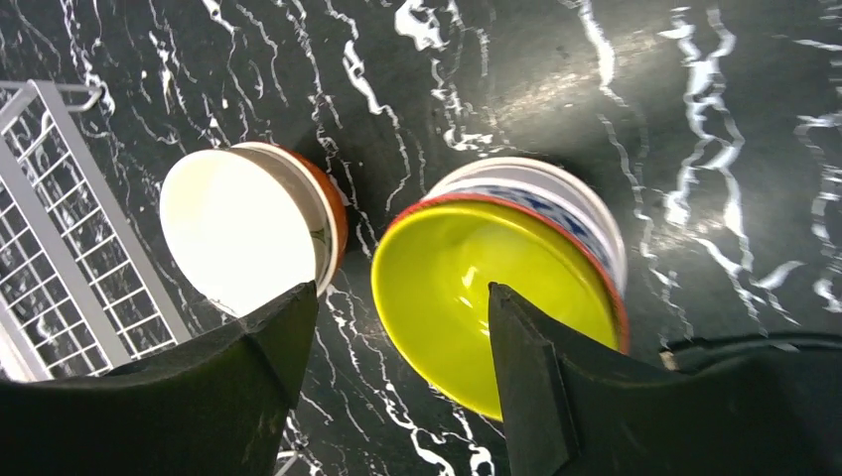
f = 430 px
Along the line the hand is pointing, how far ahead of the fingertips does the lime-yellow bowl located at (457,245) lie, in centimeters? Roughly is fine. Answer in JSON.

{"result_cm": 6}

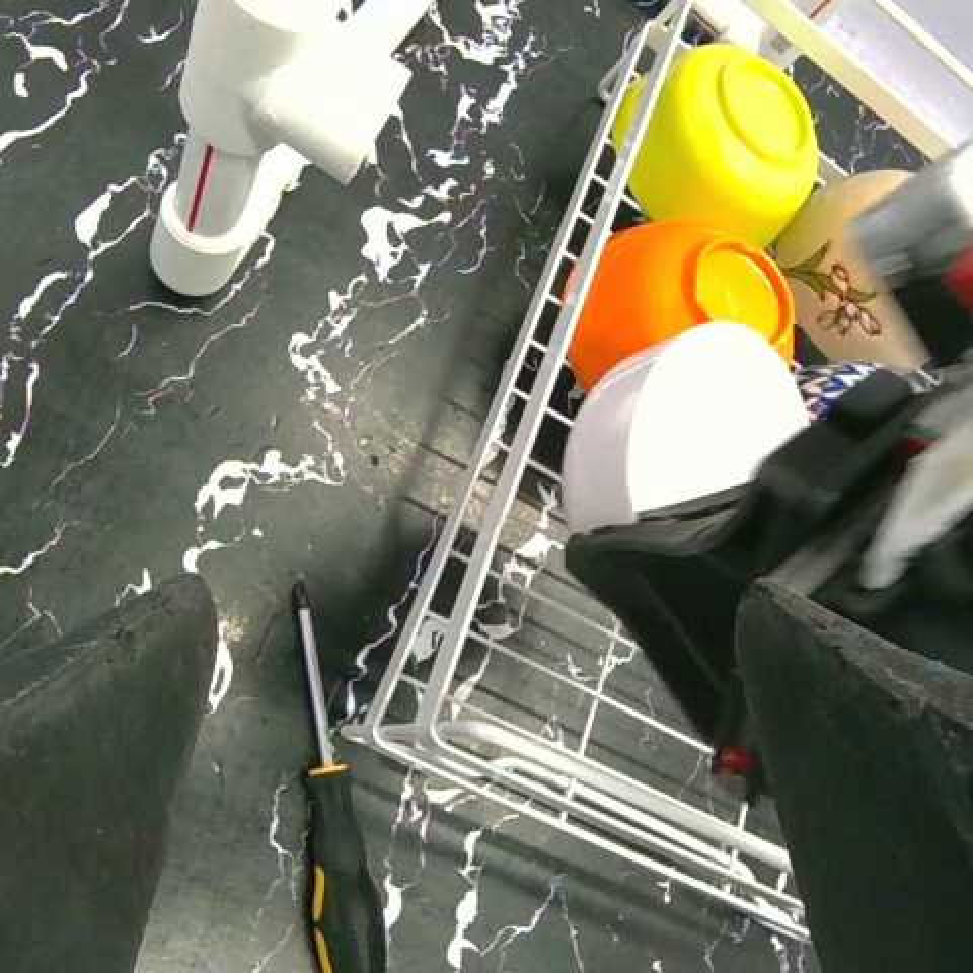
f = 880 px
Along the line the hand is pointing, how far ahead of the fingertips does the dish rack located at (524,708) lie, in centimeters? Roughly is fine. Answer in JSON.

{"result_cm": 9}

